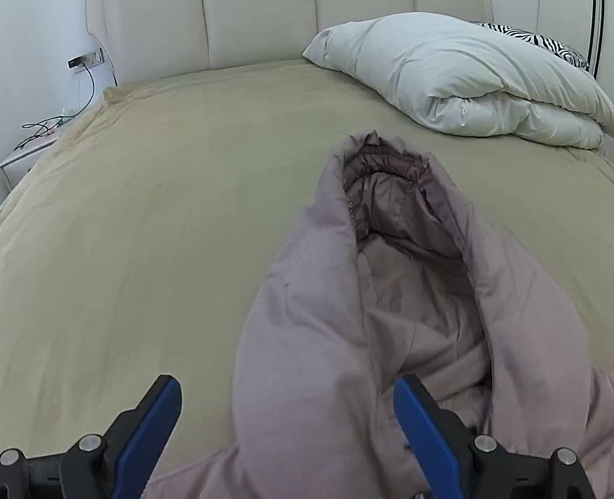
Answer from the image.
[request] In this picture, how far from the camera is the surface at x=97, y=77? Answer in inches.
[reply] 46.9 in
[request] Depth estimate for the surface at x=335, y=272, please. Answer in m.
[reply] 0.205 m
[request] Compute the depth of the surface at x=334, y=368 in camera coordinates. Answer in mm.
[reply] 162 mm
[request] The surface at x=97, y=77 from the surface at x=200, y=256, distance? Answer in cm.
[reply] 157.3 cm
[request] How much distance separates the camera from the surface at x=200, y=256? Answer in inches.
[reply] 12.5 in
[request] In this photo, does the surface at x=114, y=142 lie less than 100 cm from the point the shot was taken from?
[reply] Yep
